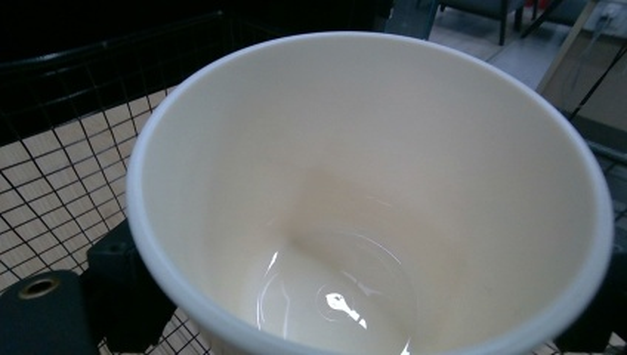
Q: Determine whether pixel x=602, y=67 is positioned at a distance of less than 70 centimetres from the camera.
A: no
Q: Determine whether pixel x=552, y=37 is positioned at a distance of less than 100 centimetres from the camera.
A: no
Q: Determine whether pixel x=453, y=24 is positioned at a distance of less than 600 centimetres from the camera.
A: yes
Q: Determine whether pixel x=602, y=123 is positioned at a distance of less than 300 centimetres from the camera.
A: yes
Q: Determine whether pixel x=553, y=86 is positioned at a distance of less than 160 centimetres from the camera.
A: yes
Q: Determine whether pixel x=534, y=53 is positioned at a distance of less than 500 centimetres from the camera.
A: yes
